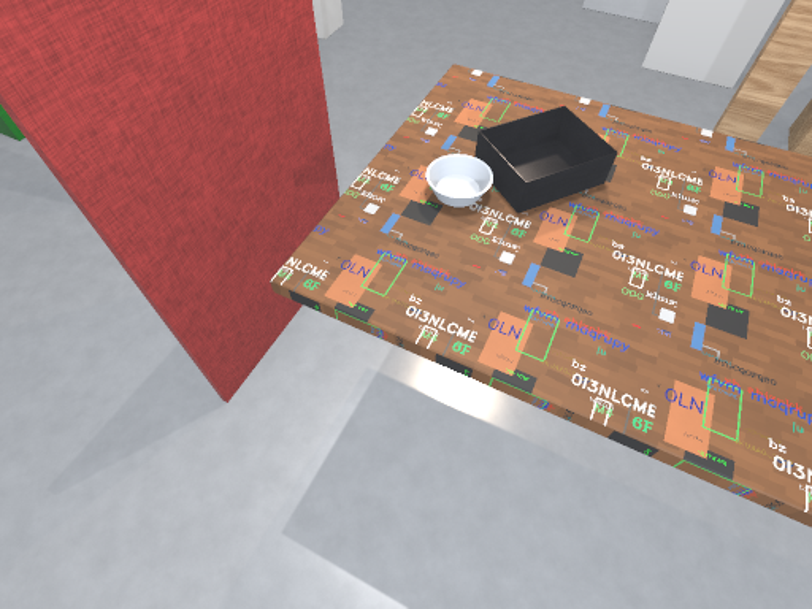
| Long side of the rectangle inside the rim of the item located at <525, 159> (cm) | 16.5 |
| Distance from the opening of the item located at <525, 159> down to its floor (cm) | 5.9 |
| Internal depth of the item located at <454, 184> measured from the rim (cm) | 2.7 |
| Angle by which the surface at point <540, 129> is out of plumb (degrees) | 0 |
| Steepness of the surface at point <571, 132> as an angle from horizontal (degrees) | 90 |
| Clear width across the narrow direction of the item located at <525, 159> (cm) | 13.4 |
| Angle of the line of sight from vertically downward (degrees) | 35 |
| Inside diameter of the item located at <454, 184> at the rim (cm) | 9.6 |
